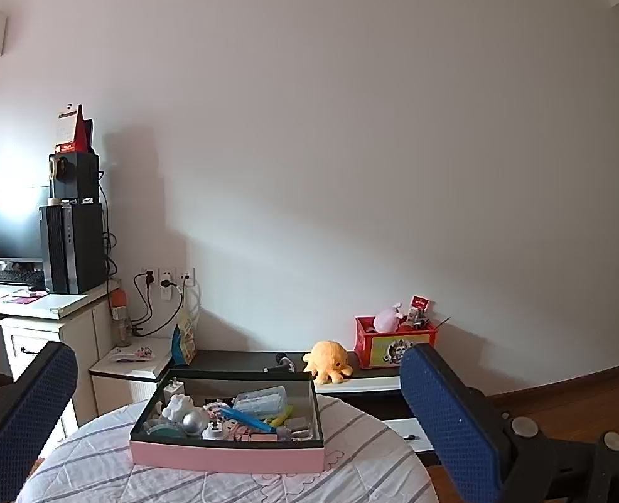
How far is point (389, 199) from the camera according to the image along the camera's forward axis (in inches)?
66.38

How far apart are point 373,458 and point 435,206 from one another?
1.370 m

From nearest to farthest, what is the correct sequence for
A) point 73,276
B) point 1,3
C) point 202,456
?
point 202,456 < point 73,276 < point 1,3

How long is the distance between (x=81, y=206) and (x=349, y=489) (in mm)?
1410

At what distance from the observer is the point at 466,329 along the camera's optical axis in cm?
177.1

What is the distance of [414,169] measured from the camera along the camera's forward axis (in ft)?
5.510

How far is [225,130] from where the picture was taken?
161.2 centimetres

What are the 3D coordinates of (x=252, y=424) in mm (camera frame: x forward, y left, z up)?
(561, 80, -272)

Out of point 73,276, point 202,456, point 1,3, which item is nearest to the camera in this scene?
point 202,456

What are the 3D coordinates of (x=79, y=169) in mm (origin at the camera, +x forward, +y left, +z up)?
(1342, 921, 332)

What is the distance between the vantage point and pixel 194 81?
157.9cm

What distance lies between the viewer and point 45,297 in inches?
49.71

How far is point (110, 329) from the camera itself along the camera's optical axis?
1.505 metres

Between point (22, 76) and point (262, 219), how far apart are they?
155.1 cm

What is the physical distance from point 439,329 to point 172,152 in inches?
58.45

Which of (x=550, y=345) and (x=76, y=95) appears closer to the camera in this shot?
(x=76, y=95)

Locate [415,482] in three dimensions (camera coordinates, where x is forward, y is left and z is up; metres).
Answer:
(0.457, -0.162, -0.317)

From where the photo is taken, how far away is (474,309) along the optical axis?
1.762m

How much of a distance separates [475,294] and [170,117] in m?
1.654

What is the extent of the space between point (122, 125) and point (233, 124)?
53.2cm

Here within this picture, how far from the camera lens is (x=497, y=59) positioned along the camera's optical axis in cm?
165.0

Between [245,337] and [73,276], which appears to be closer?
[73,276]

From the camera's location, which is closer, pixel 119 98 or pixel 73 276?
pixel 73 276
